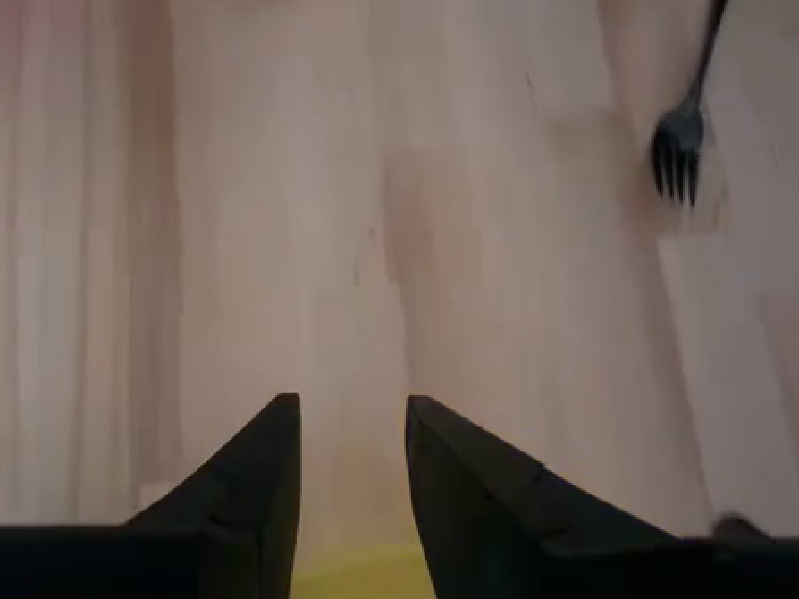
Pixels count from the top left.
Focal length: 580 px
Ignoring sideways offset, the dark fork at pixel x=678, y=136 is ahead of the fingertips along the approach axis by 0.233 m.
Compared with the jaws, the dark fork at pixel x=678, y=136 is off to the right.
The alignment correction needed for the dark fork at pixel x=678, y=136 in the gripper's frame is 0.187 m to the right and 0.046 m up.
